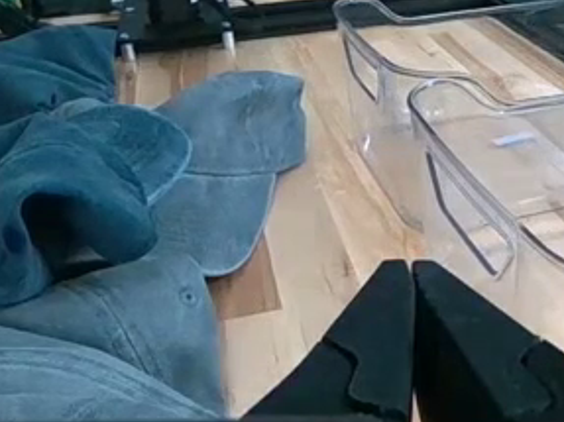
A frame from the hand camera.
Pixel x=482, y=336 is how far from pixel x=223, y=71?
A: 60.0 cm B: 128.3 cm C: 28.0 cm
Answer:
A
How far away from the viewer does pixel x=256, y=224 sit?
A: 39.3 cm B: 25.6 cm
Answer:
A
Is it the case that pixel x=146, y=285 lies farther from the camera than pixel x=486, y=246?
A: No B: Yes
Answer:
A
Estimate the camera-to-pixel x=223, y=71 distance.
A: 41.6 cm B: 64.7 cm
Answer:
B
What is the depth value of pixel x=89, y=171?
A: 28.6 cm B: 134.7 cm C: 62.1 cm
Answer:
A
